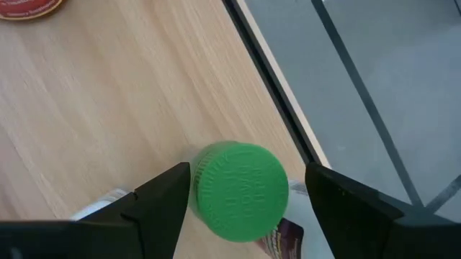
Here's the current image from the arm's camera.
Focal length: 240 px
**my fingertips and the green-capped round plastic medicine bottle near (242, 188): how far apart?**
~0.5 in

